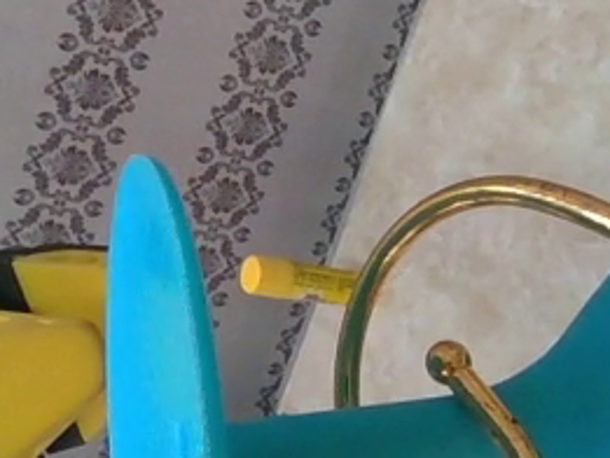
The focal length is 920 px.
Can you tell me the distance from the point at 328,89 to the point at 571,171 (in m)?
0.259

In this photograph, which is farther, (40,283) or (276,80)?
(276,80)

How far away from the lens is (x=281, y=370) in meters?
0.846

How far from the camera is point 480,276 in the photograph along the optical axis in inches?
23.58

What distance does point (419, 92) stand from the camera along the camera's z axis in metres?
0.671

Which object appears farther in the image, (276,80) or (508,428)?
(276,80)

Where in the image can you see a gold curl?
[573,202]

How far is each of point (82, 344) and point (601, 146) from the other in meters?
0.402

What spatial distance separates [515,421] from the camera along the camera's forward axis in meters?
0.117

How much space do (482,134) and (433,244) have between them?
0.267 ft

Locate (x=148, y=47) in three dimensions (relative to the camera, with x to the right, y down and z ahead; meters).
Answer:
(-0.116, -0.134, 0.667)

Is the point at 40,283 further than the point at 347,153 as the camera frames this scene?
No

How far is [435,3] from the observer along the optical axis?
0.670m

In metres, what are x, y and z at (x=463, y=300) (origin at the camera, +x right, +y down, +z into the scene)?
(0.100, 0.045, 0.608)

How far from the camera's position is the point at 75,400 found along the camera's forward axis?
7.94 inches

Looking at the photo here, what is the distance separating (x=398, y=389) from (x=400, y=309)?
0.177 feet

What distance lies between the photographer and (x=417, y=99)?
2.208 feet

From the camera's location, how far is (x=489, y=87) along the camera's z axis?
0.614 meters
